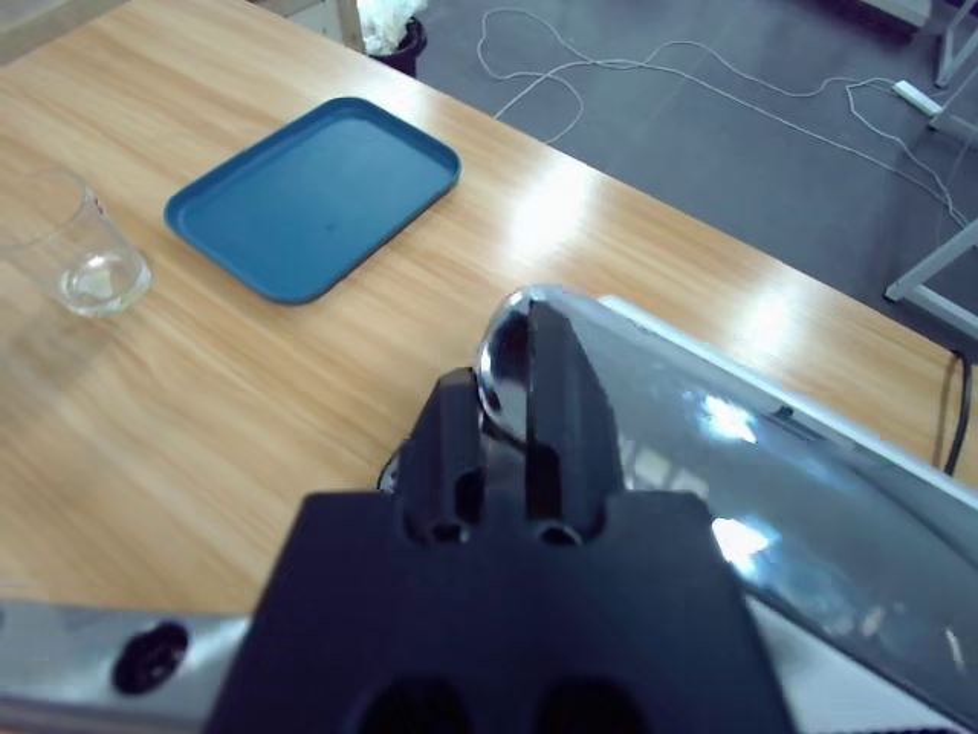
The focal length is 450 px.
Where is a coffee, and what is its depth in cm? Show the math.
Position in the image: (97, 282)
Edge pixels: (24, 275), (105, 213)
Size in the image = sqrt((105 - 24)^2 + (275 - 213)^2) = 102 px
Real size: about 6.7 cm
Distance from the camera = focal length * real size / size in the image = 450 * 6.7 / 102 = 29.6 cm
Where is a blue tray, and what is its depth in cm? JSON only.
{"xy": [314, 198], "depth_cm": 41.1}
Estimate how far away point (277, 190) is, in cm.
41.1
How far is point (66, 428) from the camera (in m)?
0.302
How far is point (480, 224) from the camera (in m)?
0.420
